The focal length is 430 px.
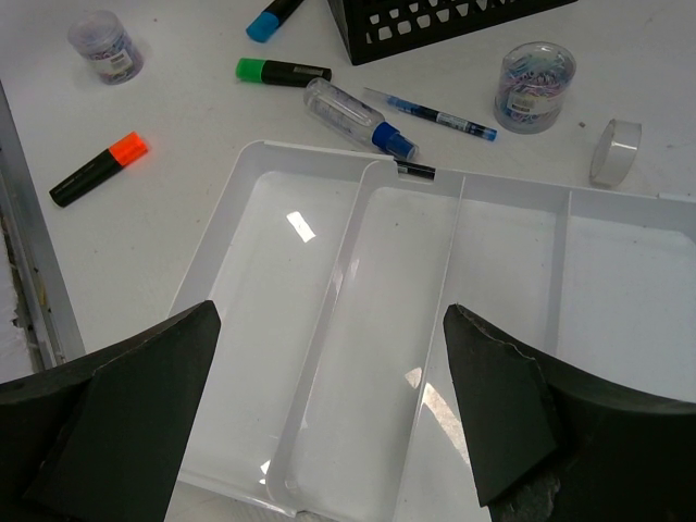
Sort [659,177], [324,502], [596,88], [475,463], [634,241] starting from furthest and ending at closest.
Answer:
[596,88], [659,177], [634,241], [324,502], [475,463]

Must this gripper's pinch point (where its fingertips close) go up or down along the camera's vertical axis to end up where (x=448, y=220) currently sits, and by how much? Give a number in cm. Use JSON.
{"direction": "up", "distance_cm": 5.7}

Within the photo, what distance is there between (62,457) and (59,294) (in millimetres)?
390

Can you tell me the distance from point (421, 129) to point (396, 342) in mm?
213

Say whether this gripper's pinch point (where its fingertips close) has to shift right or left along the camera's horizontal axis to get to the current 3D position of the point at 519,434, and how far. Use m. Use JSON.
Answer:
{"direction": "right", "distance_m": 0.042}

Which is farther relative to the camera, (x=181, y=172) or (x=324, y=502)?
(x=181, y=172)

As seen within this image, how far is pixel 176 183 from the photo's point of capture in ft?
1.396

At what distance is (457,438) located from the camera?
28.8cm

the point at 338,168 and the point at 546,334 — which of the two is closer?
the point at 546,334

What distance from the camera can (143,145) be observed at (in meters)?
0.441

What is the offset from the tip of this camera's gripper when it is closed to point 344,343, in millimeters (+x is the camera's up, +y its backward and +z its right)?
(-41, -178, 3)

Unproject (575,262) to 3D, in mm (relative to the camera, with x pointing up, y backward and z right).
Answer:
(4, -330, 177)

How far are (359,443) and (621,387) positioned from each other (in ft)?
0.788

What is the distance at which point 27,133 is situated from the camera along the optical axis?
490 millimetres

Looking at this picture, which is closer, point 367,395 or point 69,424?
point 69,424

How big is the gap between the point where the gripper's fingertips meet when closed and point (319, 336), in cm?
18.0

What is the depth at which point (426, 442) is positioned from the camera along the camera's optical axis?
0.290 metres

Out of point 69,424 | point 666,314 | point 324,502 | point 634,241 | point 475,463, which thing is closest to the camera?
point 69,424

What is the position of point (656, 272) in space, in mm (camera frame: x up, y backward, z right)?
(-4, -318, 233)

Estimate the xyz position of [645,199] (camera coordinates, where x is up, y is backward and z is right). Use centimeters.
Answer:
(5.0, -31.0, 21.8)

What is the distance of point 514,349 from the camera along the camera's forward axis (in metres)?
0.102

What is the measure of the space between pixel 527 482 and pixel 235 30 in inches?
22.66

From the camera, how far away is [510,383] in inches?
3.66

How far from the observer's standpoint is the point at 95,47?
470mm

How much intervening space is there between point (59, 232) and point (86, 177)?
6.1 centimetres

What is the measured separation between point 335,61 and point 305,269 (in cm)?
25.7

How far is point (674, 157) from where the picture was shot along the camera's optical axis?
1.189 feet
